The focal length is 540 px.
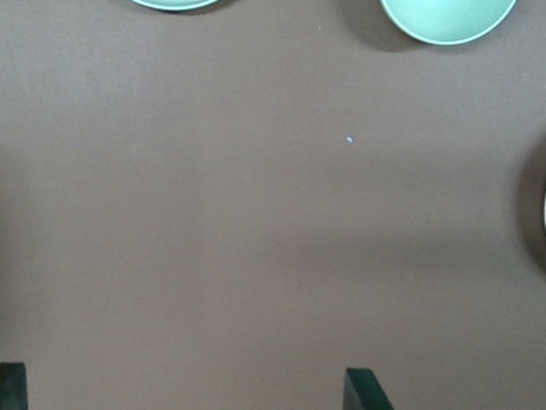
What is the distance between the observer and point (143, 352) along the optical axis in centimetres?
60.4

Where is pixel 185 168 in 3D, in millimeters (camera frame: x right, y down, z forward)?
(-94, -39, 569)

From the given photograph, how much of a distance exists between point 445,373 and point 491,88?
12.44 inches

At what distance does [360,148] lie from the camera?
576 mm

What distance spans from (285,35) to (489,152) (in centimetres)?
24.6

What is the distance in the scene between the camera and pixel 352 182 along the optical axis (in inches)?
22.95

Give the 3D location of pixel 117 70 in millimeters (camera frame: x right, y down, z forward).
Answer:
(-162, -140, 545)

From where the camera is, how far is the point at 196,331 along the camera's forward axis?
1.979ft

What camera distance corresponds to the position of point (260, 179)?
576mm

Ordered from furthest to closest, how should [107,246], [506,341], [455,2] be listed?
[506,341], [107,246], [455,2]

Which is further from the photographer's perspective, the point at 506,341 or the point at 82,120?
the point at 506,341

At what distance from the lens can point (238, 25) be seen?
545mm

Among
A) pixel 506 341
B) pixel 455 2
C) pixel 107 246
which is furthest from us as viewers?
pixel 506 341

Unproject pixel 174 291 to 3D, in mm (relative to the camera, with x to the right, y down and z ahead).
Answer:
(-110, 96, 593)

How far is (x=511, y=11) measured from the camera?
561 mm

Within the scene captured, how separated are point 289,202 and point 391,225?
112 millimetres

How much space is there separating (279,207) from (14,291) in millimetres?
312

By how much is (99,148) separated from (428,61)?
354mm

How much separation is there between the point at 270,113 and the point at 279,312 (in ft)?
0.72

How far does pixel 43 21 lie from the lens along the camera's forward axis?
0.53 metres

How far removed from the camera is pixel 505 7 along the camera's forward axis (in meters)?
0.52

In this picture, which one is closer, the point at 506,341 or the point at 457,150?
the point at 457,150
